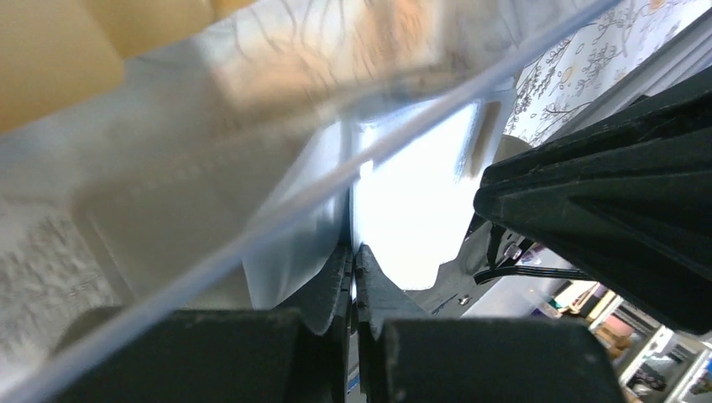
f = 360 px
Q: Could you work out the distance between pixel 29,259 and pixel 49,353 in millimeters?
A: 32 millimetres
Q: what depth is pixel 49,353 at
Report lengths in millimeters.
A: 95 millimetres
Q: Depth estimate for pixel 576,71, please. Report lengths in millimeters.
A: 203 millimetres
